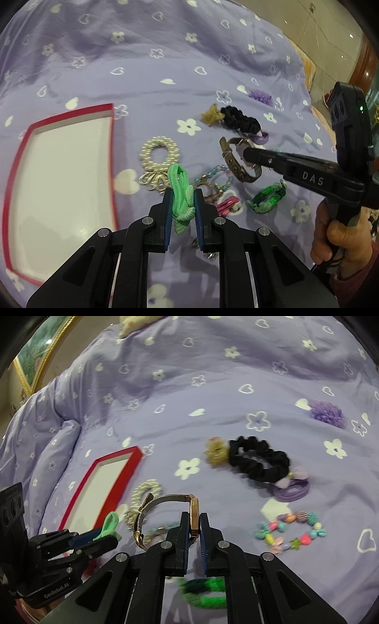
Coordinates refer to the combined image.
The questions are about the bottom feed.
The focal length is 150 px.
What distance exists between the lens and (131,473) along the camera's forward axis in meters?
0.28

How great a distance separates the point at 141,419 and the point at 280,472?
0.41 metres

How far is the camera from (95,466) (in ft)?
1.27

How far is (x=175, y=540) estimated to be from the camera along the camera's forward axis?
0.275 feet

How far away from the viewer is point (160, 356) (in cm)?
34.9

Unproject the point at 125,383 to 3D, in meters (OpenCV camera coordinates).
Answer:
(-0.245, -0.344, 0.407)

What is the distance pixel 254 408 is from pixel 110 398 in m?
0.52

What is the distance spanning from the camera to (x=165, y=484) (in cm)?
23.1

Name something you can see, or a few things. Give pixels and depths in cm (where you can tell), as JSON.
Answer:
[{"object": "green braided band", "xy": [206, 593]}, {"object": "mesh band", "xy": [151, 503]}, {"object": "colourful bead bracelet", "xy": [291, 531]}, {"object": "black scrunchie", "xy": [257, 460]}, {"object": "lilac hair tie", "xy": [291, 489]}, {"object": "gold watch", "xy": [193, 512], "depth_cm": 11.6}]

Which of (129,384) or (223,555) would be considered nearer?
(223,555)

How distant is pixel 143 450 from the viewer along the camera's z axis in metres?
0.33

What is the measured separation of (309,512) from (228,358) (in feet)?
1.41

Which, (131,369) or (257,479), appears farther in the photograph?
(131,369)

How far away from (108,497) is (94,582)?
215mm

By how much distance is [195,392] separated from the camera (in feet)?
1.15

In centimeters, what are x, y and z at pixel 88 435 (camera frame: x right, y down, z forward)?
(-49.8, -20.8, 55.0)

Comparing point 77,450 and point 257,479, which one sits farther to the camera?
point 77,450

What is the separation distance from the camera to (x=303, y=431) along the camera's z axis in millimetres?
175
